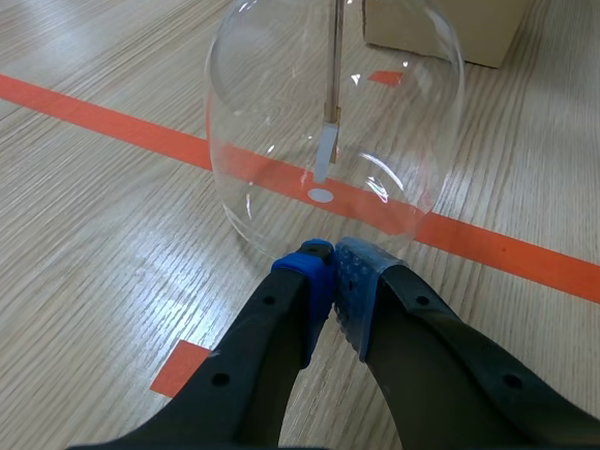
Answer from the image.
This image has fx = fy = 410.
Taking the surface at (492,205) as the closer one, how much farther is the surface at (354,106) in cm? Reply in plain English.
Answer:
The surface at (354,106) is 5.1 cm farther back.
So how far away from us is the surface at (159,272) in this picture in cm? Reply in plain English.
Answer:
The surface at (159,272) sits about 16.7 cm away.
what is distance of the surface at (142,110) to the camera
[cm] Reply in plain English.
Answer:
About 24.1 cm.
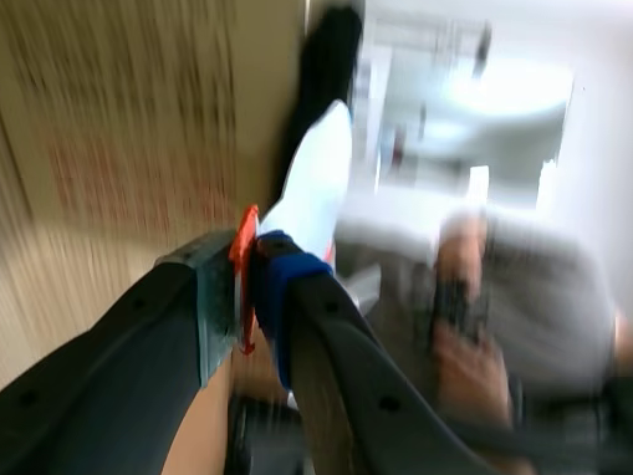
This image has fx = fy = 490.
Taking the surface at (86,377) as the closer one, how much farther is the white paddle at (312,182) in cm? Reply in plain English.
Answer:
The white paddle at (312,182) is 9.3 cm farther back.
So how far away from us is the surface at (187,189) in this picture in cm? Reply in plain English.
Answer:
The surface at (187,189) sits about 16.0 cm away.
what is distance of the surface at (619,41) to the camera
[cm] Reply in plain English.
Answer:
About 237.2 cm.
